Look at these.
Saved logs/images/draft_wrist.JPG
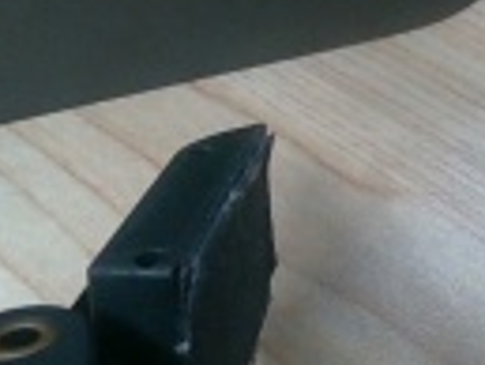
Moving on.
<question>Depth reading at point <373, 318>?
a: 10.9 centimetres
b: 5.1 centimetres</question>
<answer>a</answer>
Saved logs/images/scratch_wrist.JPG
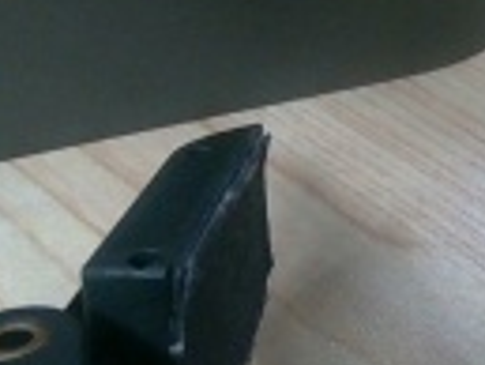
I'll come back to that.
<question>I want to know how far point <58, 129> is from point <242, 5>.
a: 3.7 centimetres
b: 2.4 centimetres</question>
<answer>a</answer>
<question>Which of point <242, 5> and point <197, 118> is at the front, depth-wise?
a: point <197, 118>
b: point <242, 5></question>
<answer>b</answer>
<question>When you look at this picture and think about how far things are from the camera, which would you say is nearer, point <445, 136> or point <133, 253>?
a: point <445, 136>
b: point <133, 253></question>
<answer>b</answer>
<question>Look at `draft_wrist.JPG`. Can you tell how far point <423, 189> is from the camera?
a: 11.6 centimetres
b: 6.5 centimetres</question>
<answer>a</answer>
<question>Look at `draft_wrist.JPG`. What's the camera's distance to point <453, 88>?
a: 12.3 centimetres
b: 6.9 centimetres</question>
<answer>a</answer>
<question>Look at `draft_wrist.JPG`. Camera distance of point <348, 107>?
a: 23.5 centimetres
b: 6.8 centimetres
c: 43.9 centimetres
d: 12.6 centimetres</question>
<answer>d</answer>
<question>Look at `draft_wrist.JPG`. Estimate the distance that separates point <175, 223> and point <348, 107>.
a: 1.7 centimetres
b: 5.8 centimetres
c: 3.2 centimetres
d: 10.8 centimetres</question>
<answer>b</answer>
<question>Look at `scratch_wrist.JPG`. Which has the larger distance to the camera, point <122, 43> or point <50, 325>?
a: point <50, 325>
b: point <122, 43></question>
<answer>b</answer>
